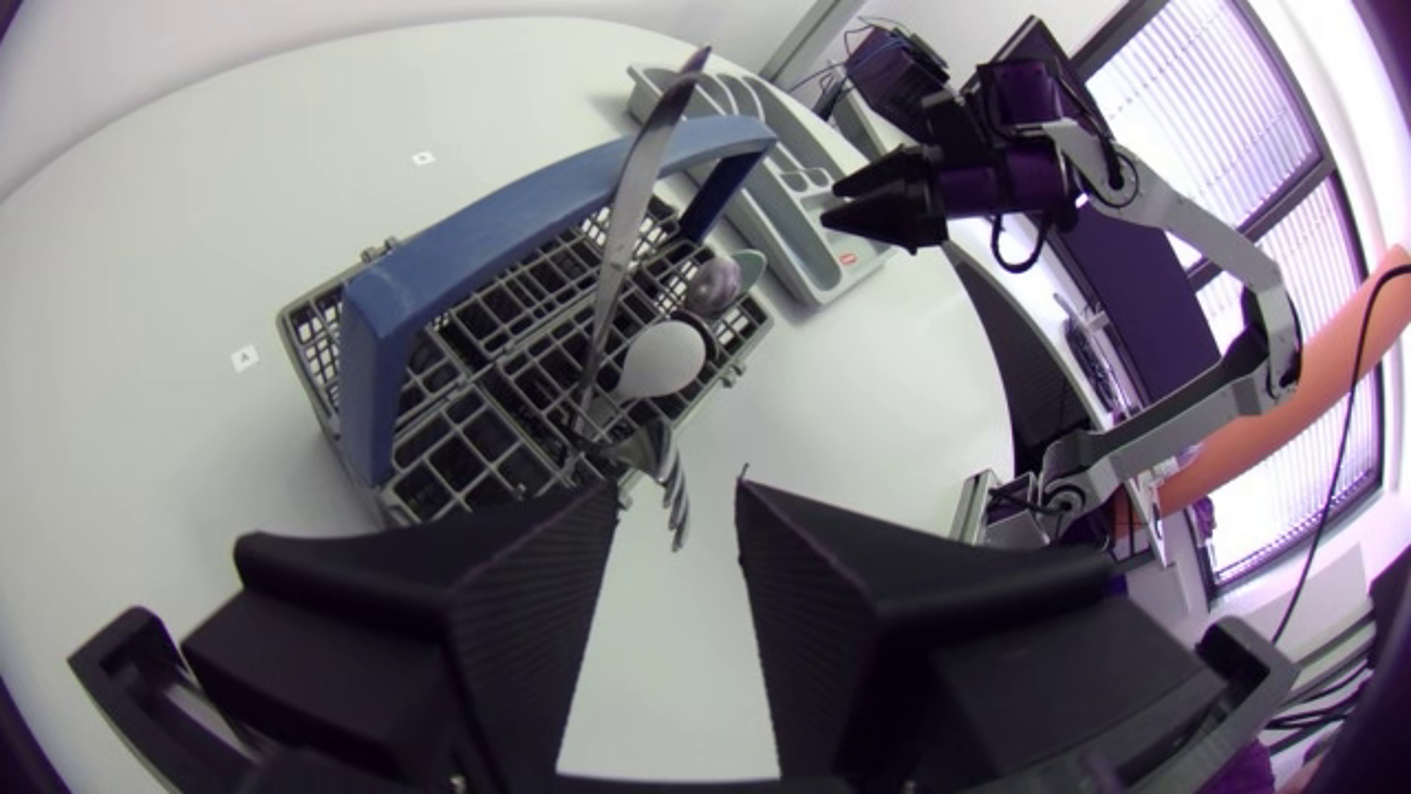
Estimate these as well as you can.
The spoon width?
3.4 cm.
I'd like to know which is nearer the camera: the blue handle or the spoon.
The blue handle.
